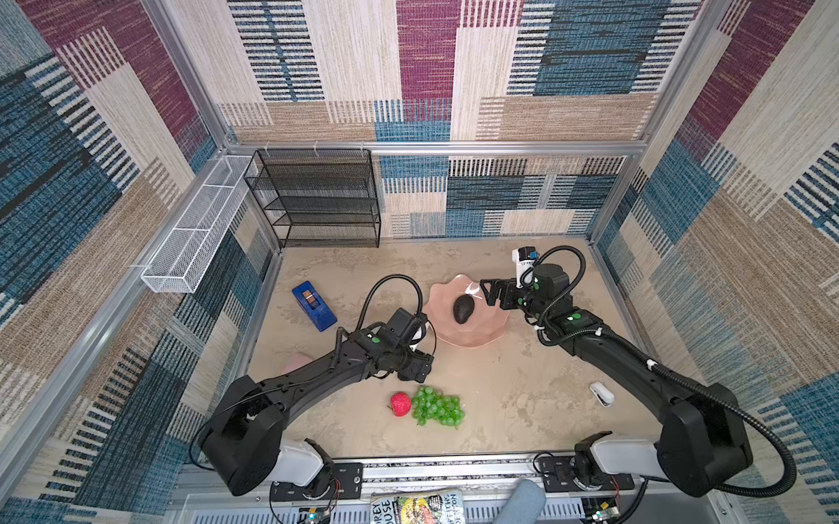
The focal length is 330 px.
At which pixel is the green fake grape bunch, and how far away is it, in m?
(428, 403), 0.812 m
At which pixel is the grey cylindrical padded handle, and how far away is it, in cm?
(526, 495), 70.5 cm
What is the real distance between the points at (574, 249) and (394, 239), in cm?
72.7
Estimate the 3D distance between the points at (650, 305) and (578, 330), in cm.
55.5
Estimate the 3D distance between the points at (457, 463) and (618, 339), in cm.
48.0
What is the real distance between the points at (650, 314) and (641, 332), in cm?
7.3
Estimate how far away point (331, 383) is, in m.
0.523
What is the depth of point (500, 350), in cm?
95.5
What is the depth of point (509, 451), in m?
0.797
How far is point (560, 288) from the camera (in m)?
0.634
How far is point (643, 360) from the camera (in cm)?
50.5
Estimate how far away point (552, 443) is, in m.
0.800
